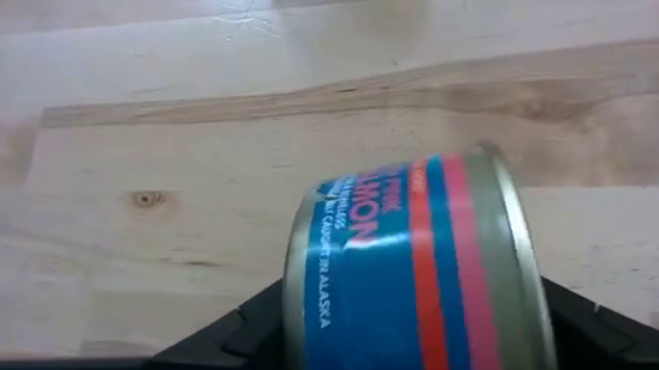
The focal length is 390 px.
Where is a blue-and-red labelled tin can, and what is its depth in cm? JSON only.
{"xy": [419, 323], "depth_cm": 6.3}
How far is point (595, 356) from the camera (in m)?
0.062
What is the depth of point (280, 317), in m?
0.071
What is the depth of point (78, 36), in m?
0.200
